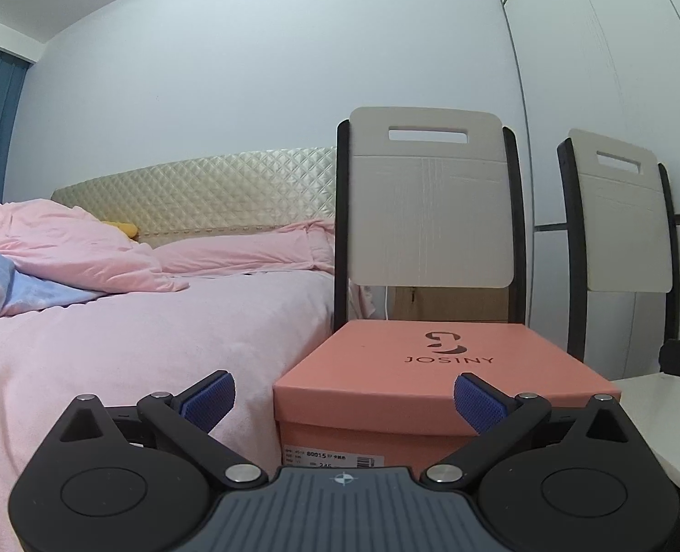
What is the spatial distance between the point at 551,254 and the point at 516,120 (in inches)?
25.72

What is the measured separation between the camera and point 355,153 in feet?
1.936

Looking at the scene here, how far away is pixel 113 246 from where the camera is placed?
0.737 m

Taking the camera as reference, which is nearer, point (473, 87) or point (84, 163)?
point (473, 87)

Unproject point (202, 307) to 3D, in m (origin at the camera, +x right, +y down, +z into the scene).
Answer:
(-0.165, 0.037, 0.387)

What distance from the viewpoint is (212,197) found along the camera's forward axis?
138.0cm

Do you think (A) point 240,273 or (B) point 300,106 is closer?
(A) point 240,273

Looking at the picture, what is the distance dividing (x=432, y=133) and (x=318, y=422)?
0.541 metres

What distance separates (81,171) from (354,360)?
212.5 centimetres

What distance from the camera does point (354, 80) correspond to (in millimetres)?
1411

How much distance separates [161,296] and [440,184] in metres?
0.517

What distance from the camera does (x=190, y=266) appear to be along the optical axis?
98.0 centimetres

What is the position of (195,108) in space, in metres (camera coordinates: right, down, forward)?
(-0.736, -0.864, 1.483)

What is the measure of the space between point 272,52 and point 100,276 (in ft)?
4.783

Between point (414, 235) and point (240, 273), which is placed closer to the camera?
point (414, 235)

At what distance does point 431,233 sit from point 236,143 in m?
1.231

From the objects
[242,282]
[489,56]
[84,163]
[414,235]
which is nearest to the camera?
[414,235]

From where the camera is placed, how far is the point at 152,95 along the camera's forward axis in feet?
4.948

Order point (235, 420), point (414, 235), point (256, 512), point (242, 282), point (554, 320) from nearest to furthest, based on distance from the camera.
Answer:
1. point (256, 512)
2. point (235, 420)
3. point (414, 235)
4. point (242, 282)
5. point (554, 320)

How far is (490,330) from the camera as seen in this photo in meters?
0.469

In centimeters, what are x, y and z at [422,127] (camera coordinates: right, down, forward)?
(15.2, -27.7, 57.8)

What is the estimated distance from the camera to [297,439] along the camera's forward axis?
10.54 inches

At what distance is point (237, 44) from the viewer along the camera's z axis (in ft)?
4.786
